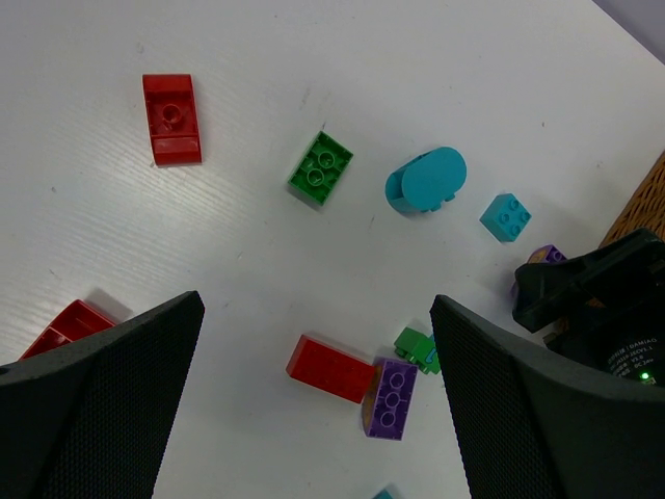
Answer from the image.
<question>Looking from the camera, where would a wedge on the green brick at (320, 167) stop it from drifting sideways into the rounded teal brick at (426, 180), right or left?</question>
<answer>right</answer>
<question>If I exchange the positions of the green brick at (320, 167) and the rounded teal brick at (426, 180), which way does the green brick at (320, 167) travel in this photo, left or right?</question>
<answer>right</answer>
